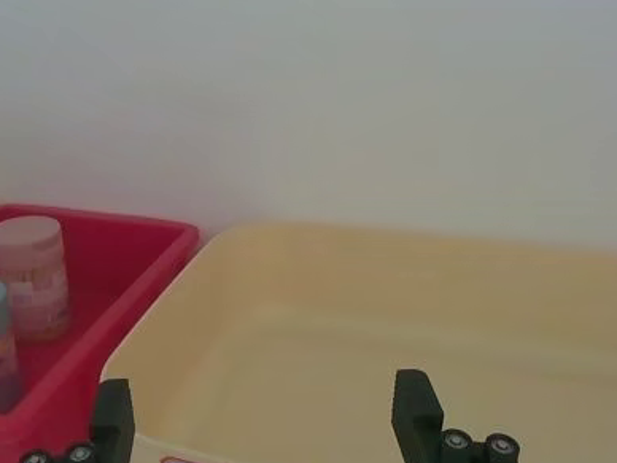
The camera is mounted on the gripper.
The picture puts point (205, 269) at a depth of 40.2 cm.
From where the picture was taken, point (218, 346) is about 41.8 cm away.
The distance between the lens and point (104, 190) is 48.1 cm.
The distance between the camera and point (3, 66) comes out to 45.5 cm.
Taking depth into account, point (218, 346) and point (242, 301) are 4.5 cm apart.
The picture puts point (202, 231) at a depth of 47.9 cm.
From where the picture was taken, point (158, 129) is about 45.4 cm away.
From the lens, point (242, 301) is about 45.2 cm away.
